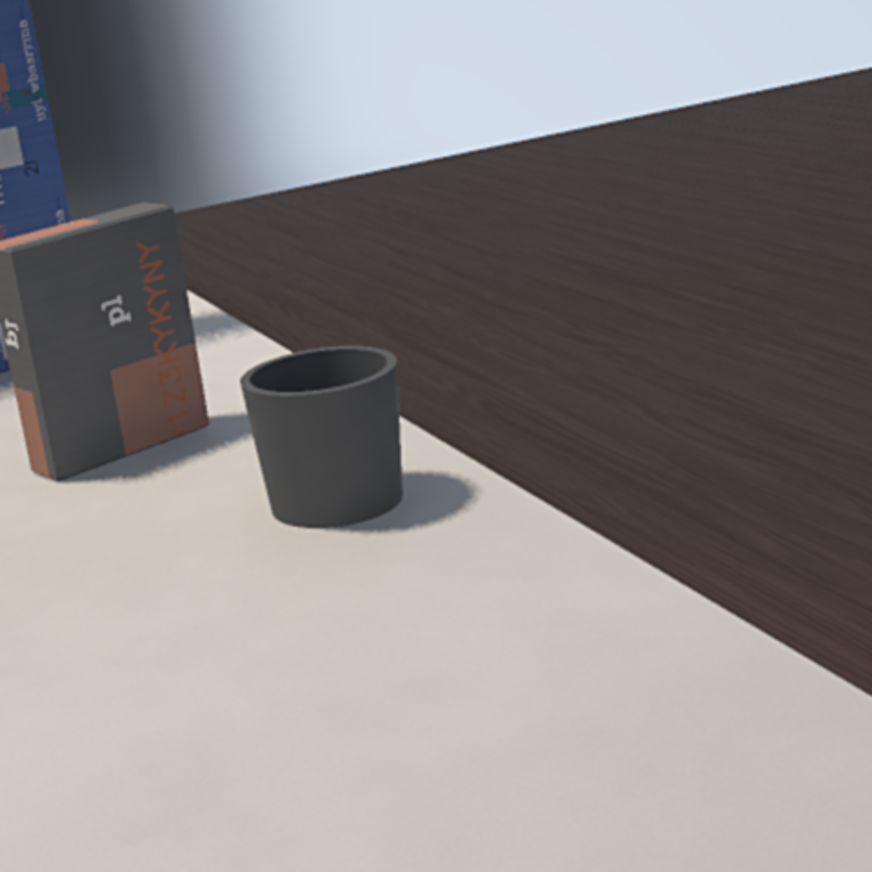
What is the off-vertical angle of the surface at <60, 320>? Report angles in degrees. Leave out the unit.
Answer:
0
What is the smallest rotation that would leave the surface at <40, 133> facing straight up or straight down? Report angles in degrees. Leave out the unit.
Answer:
90
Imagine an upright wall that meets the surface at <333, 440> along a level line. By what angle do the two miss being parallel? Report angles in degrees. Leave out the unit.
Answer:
4
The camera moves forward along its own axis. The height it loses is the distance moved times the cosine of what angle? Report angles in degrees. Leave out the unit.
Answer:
71
